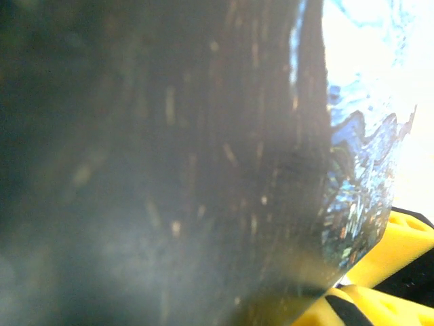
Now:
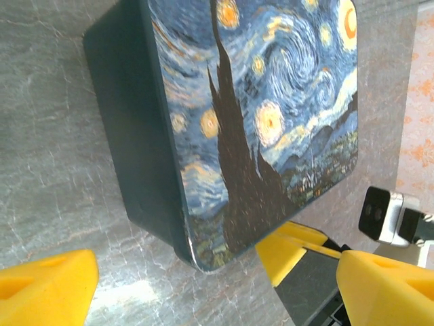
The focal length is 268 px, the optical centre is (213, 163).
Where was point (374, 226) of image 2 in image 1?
moved
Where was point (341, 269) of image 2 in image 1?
on the gripper
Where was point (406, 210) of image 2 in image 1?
moved
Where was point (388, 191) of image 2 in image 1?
moved
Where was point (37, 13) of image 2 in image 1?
out of view
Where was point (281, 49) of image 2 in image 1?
out of view
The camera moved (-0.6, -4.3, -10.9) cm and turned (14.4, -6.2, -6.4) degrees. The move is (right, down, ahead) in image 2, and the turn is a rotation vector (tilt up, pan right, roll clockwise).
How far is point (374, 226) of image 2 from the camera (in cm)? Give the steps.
Match in image 1: it moved, so can't triangulate
Depth by eye ≈ 20.9 cm
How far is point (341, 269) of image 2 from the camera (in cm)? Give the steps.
Match in image 1: it moves with the camera, so can't triangulate
Depth by eye ≈ 9.2 cm
